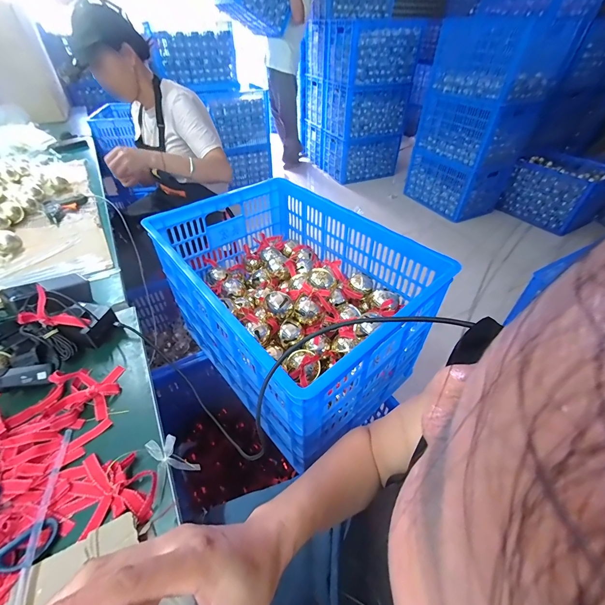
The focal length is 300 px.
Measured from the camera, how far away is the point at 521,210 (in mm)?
2230

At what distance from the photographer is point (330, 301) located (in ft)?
2.688

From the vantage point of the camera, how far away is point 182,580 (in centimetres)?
17.2

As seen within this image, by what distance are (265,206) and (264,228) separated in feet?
0.273

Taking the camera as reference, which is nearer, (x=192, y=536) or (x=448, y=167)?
(x=192, y=536)

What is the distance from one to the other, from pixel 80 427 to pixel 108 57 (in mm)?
1095

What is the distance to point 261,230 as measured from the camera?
3.449 ft

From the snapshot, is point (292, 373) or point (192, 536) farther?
point (292, 373)

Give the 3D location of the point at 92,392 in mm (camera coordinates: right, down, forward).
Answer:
(-325, 139, 459)

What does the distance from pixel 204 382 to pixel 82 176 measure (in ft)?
2.955

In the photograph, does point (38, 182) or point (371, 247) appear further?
point (38, 182)

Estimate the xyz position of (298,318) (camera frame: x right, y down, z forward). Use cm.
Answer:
(-0.9, 4.1, 77.6)

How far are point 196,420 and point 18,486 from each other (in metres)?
0.729

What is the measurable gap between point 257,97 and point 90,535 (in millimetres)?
2691

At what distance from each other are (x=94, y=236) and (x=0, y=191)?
0.364 metres

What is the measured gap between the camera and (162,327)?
1289mm

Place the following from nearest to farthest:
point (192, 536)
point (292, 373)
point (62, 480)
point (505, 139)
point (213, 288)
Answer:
1. point (192, 536)
2. point (62, 480)
3. point (292, 373)
4. point (213, 288)
5. point (505, 139)

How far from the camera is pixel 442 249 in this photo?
260.7 centimetres

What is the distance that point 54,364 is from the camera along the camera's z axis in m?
0.501

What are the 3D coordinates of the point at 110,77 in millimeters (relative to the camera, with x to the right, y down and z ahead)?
(-622, -730, 963)

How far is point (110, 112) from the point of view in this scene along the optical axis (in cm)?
189.0

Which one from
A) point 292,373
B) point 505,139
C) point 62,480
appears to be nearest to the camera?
point 62,480

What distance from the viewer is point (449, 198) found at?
231.6cm
